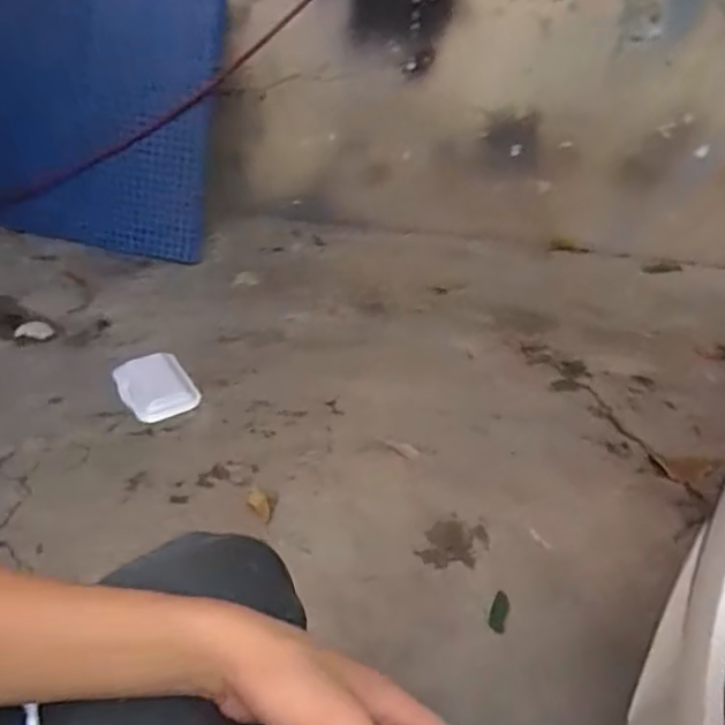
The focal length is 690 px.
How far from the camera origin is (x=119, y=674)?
0.33m

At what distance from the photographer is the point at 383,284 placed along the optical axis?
149.8 centimetres

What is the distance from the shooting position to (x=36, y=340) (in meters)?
1.25

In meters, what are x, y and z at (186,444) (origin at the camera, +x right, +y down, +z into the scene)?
(-0.291, 0.135, 1.139)

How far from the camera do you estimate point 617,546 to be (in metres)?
1.01

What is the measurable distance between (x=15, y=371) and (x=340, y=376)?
0.56 m

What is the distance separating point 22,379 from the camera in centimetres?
117.8

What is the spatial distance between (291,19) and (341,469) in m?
1.00

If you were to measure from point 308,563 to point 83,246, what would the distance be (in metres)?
0.95

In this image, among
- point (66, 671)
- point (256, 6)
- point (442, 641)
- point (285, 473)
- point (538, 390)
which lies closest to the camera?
point (66, 671)

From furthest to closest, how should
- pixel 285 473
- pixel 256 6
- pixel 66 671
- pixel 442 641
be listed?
pixel 256 6, pixel 285 473, pixel 442 641, pixel 66 671

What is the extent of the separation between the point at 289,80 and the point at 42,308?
71.5 cm

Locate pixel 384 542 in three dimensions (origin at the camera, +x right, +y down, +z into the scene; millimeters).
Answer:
(32, 265, 1014)

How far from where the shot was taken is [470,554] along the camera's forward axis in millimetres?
1005

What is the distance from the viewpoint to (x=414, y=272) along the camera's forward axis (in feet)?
5.02

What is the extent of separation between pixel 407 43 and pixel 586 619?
1252mm

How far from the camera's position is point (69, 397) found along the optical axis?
3.784 ft

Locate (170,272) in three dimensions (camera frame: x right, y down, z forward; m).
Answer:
(-0.409, -0.191, 1.472)

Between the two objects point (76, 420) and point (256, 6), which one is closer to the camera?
point (76, 420)

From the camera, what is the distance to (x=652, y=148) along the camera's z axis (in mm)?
1535

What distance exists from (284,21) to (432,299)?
2.246ft

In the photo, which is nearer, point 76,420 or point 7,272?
point 76,420

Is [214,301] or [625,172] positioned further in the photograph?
[625,172]
